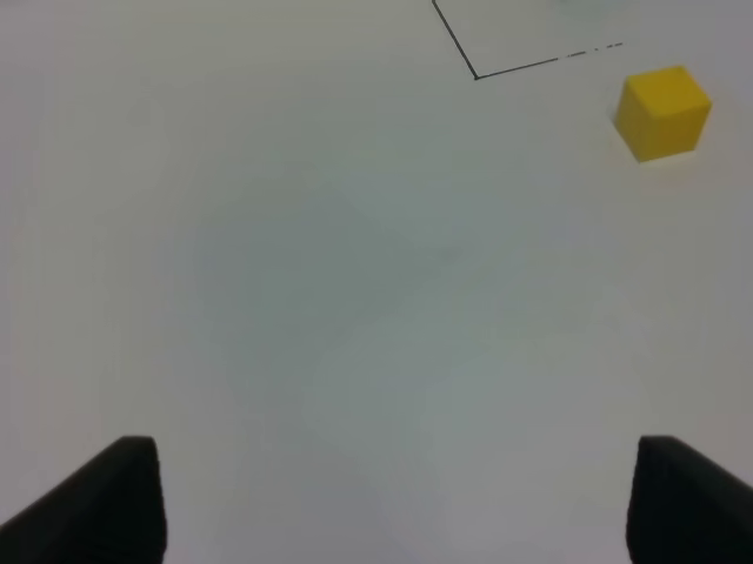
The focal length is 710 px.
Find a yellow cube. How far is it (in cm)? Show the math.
Pixel: (662, 111)
Edge pixels: (615, 123), (709, 102)
Apparent size = √((709 - 615)² + (123 - 102)²) = 96 px
Actual size ≈ 5.0 cm
Depth = focal length · actual size / apparent size = 710 · 5.0 / 96 = 37.0 cm
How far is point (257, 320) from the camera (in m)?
0.327
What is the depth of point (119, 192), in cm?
39.1
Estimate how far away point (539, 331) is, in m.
0.311
